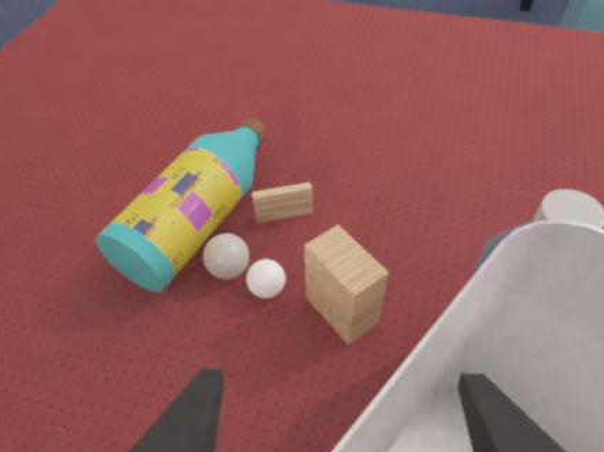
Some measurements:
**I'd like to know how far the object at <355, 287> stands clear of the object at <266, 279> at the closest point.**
~1.9cm

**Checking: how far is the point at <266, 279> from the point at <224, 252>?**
~4.3cm

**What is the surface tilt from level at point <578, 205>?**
~0°

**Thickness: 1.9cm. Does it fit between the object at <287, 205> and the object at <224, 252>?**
yes

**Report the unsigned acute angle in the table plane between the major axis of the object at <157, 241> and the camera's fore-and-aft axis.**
~31°

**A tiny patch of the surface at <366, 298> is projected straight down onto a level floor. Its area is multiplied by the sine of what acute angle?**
~0°

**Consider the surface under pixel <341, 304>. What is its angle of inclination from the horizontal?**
~90°

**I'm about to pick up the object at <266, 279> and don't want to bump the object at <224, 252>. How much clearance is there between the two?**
~0.6cm

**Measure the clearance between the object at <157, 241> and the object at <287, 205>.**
~1.2cm

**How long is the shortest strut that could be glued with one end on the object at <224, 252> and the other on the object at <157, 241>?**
~0.6cm

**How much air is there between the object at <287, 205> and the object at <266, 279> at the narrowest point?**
~6.0cm

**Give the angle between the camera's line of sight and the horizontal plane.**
~50°

